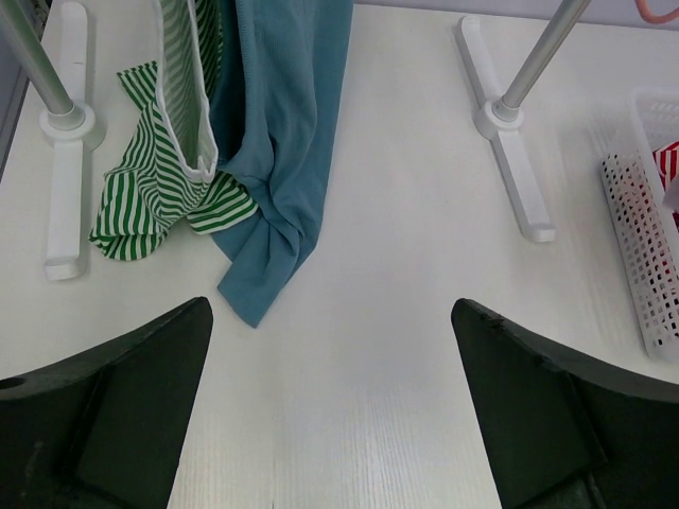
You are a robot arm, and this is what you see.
[request] Along the approach axis only, how far from the fingertips to the cloth seen at x=283, y=58? A rough figure will do.
[reply] 20 cm
[request] Which way must you shift to be aligned with the cloth seen at x=283, y=58: left or right?
[reply] left
